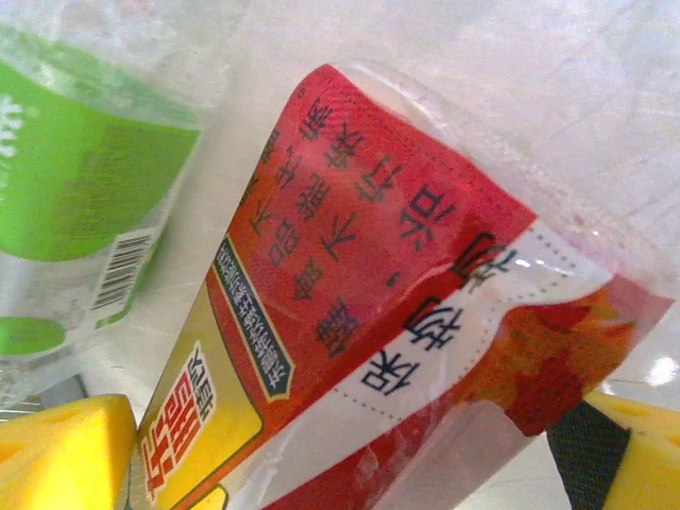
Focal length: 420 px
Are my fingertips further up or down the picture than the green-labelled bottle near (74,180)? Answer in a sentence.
In the picture, the fingertips appear further down.

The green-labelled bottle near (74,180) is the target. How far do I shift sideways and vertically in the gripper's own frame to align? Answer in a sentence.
It's 5.8cm to the left and 4.8cm up in the gripper's frame.

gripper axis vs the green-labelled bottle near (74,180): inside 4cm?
no

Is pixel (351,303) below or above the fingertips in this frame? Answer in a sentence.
Pixel (351,303) appears above the fingertips in the frame.

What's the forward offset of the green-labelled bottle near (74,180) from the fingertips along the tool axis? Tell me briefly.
1.9cm.

